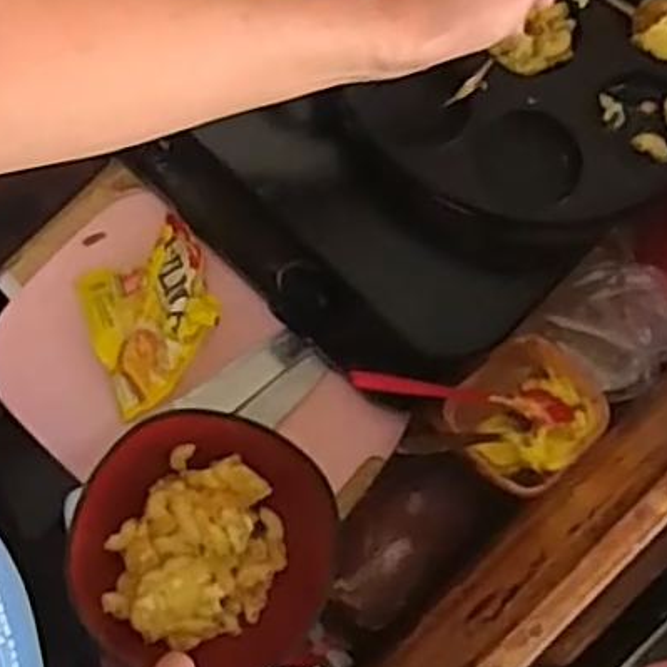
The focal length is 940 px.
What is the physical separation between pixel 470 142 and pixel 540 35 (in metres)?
0.09

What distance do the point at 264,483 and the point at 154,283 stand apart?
0.673 feet

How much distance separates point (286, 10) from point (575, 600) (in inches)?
12.62

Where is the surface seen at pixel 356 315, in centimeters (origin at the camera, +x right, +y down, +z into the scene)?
(1.7, -1.3, 67.6)

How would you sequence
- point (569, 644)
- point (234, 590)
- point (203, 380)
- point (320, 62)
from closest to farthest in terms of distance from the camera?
point (320, 62), point (234, 590), point (569, 644), point (203, 380)

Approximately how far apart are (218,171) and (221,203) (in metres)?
0.03

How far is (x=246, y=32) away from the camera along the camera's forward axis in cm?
44.3

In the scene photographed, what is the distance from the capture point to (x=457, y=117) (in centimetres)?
61.3

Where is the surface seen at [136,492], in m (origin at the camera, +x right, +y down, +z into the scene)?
(-0.124, 0.100, 0.591)

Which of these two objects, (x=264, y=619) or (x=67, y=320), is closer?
(x=264, y=619)

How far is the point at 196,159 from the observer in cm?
71.1

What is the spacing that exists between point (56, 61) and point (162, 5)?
56mm

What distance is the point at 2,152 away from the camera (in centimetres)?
42.1

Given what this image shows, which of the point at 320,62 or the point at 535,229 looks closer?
the point at 320,62

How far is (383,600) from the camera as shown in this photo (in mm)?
651

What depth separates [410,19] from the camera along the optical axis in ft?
1.57

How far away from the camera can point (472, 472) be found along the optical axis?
69.9cm

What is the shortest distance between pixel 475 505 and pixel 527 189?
0.23m

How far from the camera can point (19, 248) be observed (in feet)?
2.44

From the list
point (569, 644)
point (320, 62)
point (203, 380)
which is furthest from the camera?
point (203, 380)

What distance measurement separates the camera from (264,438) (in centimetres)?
60.0

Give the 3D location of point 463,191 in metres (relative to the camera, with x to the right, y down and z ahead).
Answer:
(0.083, -0.091, 0.599)

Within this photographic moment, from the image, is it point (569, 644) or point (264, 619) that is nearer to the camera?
point (264, 619)
